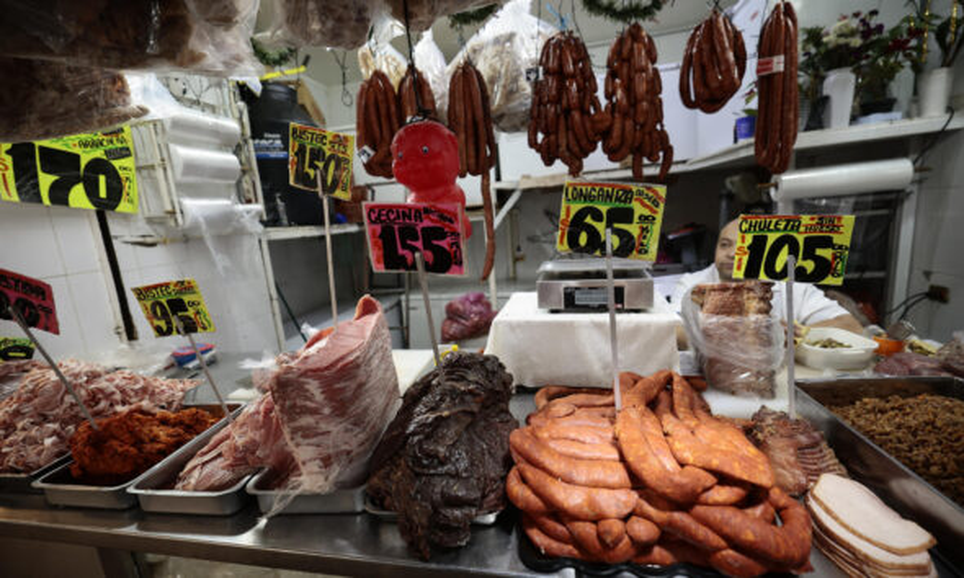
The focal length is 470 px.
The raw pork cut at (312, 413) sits 74.1 centimetres from the camera.
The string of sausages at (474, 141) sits 129.9 centimetres from the camera.
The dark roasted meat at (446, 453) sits 72.6 centimetres from the camera.
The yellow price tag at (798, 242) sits 88.4 centimetres from the camera.
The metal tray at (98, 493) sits 85.7 centimetres from the camera.
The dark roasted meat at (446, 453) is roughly 20.5 centimetres across.
